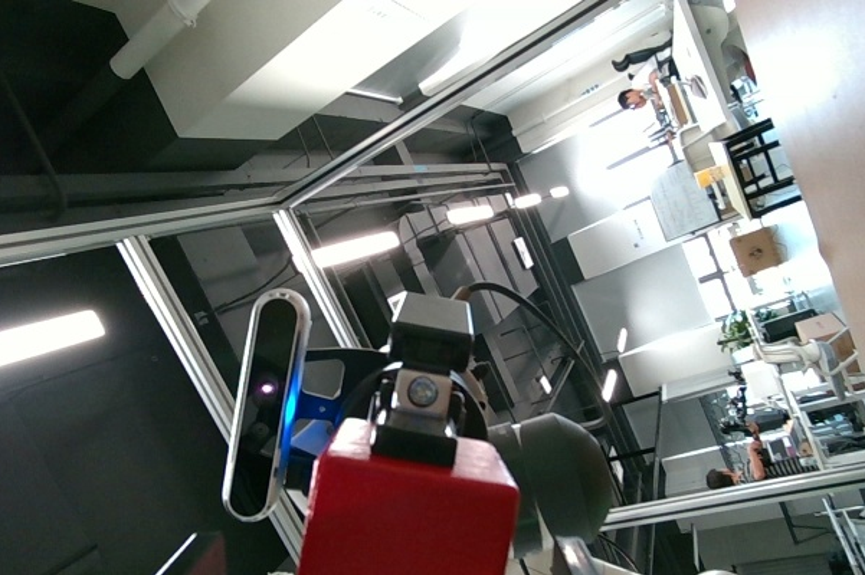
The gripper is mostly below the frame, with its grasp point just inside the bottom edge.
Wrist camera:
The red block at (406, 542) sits 1.0 inches from the gripper's fingertips.
